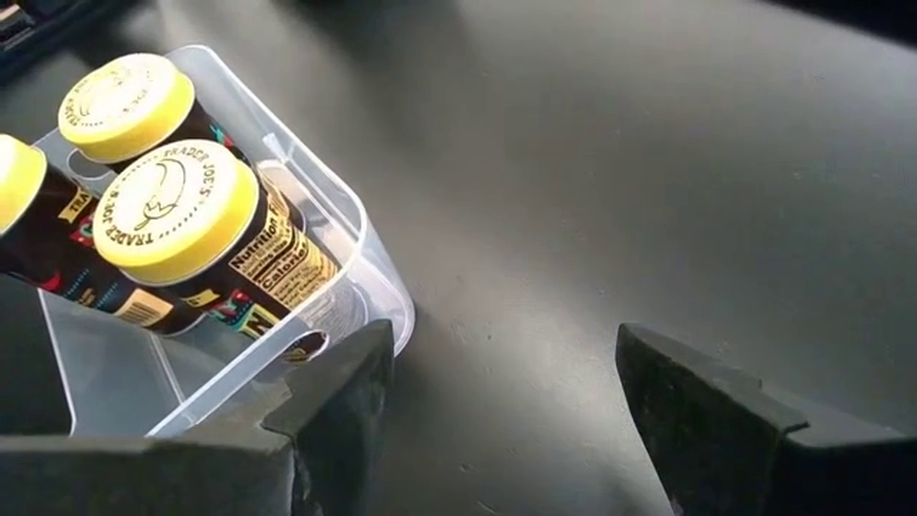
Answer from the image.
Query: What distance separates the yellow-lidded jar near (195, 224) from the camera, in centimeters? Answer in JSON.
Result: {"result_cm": 13.7}
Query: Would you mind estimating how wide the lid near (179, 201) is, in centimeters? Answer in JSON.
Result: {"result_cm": 4.7}
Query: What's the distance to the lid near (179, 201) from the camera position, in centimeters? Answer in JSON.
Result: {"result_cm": 14.1}
